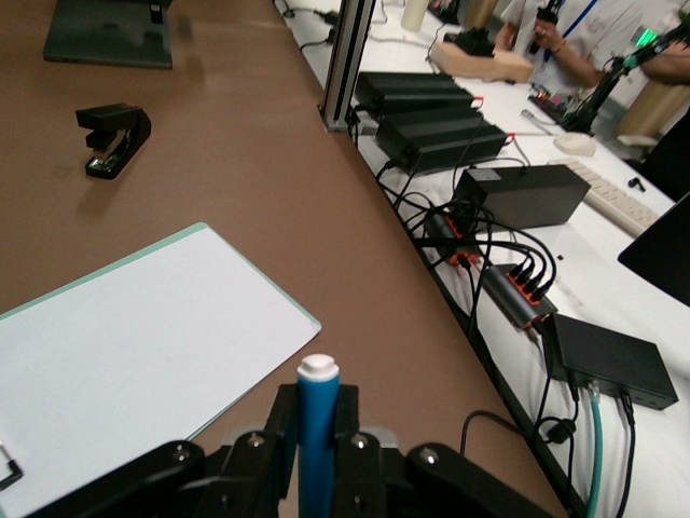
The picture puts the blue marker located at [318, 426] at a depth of 14.6cm.
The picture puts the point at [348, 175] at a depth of 69.5cm.
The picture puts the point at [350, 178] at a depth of 68.9cm.
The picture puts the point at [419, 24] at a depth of 139.3cm.
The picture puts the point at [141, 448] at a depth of 34.7cm.
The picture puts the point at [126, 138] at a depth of 59.9cm.
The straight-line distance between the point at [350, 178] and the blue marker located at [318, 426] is 57.7cm.
